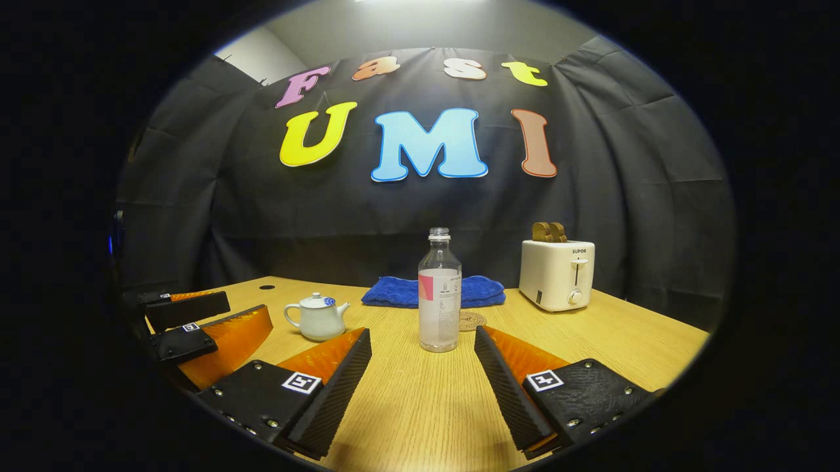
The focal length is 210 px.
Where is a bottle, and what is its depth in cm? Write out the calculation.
Position in the image: (438, 269)
Edge pixels: (419, 290), (460, 290)
Span in the image = 460 - 419 = 41 px
Actual span ≈ 5.3 cm
Distance from the camera = focal length × actual span / span in the image = 210 × 5.3 / 41 = 27.1 cm
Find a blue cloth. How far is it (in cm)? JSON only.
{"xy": [392, 292], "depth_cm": 49.2}
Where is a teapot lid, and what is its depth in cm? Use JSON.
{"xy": [316, 302], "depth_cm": 28.0}
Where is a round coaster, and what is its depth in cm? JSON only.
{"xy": [474, 320], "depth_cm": 37.1}
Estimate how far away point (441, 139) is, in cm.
58.5
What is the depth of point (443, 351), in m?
0.264
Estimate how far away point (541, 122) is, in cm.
55.6
